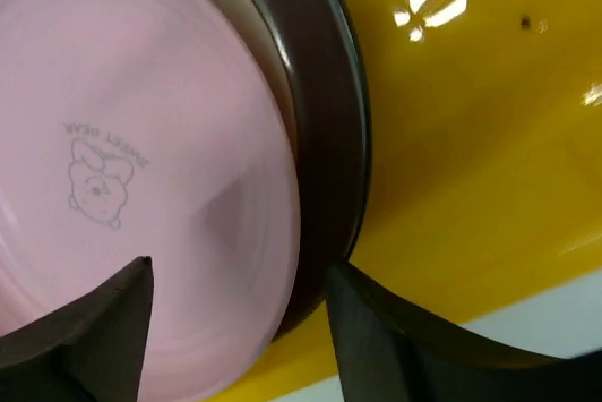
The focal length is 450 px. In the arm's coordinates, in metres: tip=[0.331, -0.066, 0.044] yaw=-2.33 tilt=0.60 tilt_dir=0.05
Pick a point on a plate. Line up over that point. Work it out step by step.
Plate: pixel (87, 123)
Going straight down, the gripper lands at: (266, 236)
Error right in the picture ≈ -0.083 m
Error up in the picture ≈ 0.033 m
Picture right, in the arm's axes = (cos(yaw), sin(yaw)) = (cos(-2.33), sin(-2.33)) = (-0.688, -0.725)
Picture up, in the arm's axes = (-sin(yaw), cos(yaw)) = (0.725, -0.688)
Move = error right * picture right + error up * picture up = -0.083 * (-0.688, -0.725) + 0.033 * (0.725, -0.688) = (0.081, 0.037) m
Goal = tip + move = (0.331, -0.066) + (0.081, 0.037) = (0.412, -0.029) m
Distance to move = sqrt(0.081^2 + 0.037^2) = 0.089 m
Lined up to begin with (within 0.02 m)? 0.089 >= 0.02, so no
